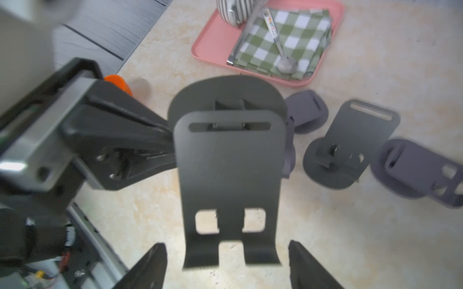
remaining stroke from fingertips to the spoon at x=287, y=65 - 0.296 m
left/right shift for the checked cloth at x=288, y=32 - right: 0.123 m
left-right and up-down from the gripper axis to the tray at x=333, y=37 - right: 0.209 m and up: 0.137 m
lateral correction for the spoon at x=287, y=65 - right
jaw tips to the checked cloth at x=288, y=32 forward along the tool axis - 0.352 m
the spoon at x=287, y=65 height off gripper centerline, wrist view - up: 0.091 m
